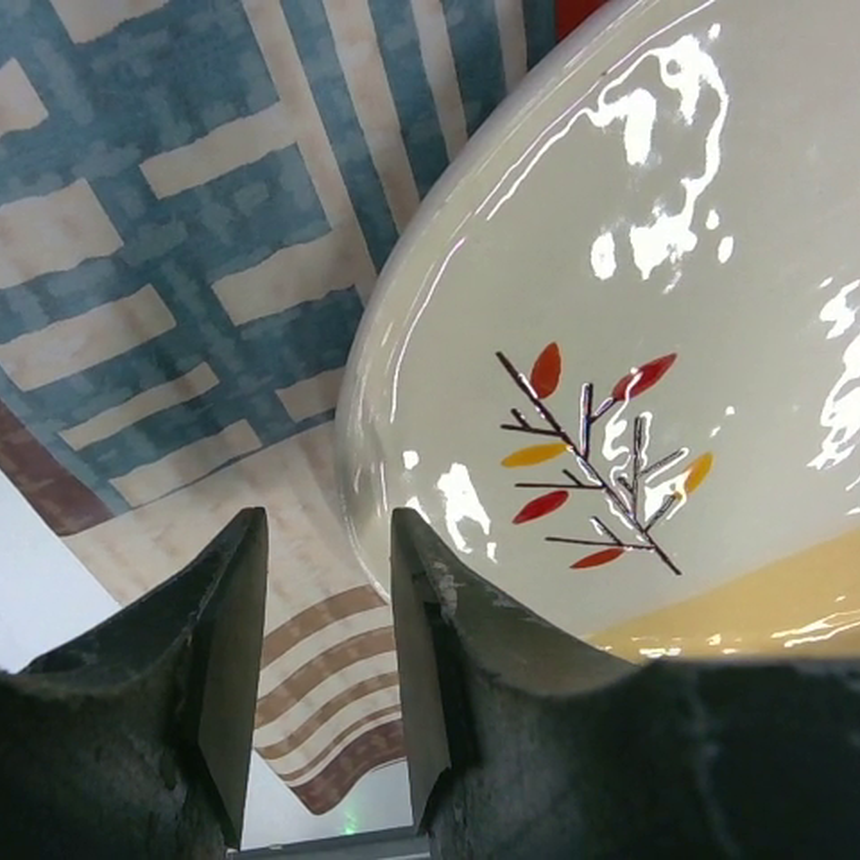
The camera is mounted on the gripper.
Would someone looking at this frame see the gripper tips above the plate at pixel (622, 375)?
No.
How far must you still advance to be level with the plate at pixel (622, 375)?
Looks like 0.7 inches.
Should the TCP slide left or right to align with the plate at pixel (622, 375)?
Right, no doubt.
